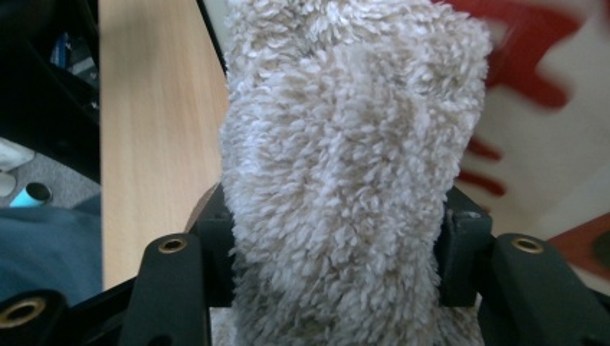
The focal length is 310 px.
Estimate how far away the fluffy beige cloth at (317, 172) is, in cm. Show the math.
Real size ≈ 5.5 cm
Edges: (221, 170), (456, 176)
Size in the image = √((456 − 221)² + (176 − 170)²) = 235 px
Depth = focal length × real size ÷ size in the image = 310 × 5.5 ÷ 235 = 7.3 cm
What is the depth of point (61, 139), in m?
0.31
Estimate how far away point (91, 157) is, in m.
0.34
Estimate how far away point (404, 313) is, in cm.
6.9
